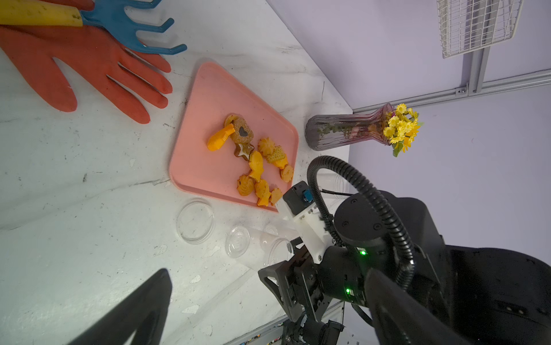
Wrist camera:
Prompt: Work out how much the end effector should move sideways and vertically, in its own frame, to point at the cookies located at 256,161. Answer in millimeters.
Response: Left: 30 millimeters; down: 82 millimeters.

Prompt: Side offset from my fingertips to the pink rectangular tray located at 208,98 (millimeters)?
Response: Left: 112 millimeters.

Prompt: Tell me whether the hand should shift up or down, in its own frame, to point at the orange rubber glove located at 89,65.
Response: Up.

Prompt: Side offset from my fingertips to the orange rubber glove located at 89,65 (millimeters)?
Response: Left: 210 millimeters.

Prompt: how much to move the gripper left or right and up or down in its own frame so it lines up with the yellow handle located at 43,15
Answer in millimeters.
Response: Left: 228 millimeters; up: 130 millimeters.

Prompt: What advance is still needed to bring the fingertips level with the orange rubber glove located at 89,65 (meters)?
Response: 0.188 meters.

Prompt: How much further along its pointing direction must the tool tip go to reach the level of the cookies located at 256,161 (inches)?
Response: 12.4 inches.

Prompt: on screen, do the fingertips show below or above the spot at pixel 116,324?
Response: Above.

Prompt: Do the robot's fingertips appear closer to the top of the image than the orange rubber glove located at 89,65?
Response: No.

